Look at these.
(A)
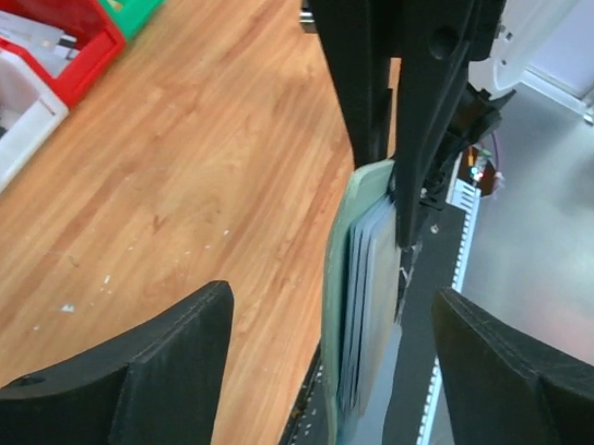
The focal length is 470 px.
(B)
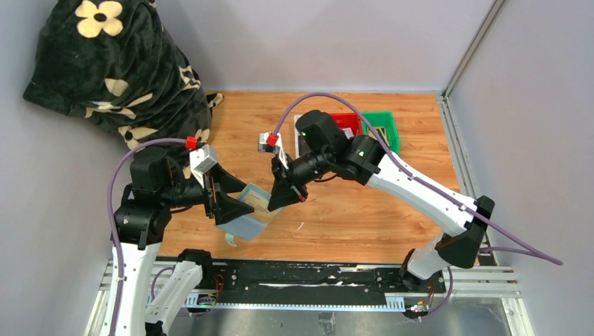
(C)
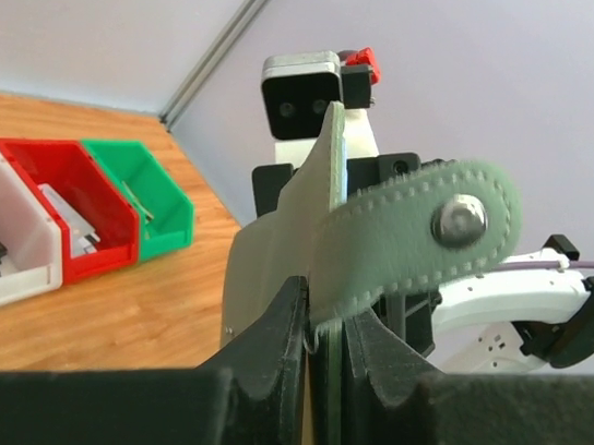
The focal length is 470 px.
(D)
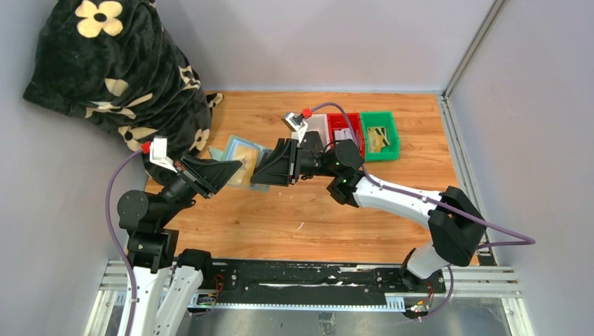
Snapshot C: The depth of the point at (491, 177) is 3.4 in.
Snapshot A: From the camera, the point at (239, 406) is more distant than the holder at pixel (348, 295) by 12.3 in.
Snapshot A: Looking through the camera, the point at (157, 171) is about 20.7 in away.
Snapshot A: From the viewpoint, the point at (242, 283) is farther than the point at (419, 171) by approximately 12.8 in.
